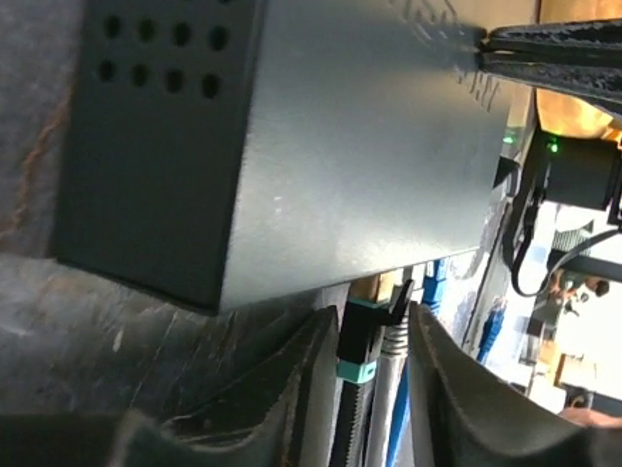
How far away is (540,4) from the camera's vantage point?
34.3 centimetres

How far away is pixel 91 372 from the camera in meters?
0.084

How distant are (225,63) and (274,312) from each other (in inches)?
3.06

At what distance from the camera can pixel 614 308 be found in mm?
4093

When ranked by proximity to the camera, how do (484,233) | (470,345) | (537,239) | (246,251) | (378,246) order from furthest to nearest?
(537,239)
(470,345)
(484,233)
(378,246)
(246,251)

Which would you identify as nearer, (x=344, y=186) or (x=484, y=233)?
(x=344, y=186)

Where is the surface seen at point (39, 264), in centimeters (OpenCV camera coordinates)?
(-3.3, 0.4, 7.2)

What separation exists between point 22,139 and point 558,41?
112 mm

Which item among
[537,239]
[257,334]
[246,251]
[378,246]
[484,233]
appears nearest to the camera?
[246,251]

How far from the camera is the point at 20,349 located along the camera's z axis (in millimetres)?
73

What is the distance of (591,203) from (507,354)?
27.4 cm

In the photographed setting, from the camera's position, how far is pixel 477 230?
18.1cm

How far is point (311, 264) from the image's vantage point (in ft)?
0.253

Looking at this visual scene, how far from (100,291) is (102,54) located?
0.033 m

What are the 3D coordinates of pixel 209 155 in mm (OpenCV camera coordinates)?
(-10, -8, 60)

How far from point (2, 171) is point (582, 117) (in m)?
0.434

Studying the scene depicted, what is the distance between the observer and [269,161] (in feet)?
0.204

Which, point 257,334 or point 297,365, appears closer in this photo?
point 297,365

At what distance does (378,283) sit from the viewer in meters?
0.136

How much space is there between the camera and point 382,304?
14.1 cm

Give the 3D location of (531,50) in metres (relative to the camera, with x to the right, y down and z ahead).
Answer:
(0.053, -0.044, 0.130)

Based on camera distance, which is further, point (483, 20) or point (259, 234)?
point (483, 20)

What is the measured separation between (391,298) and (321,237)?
0.072 m
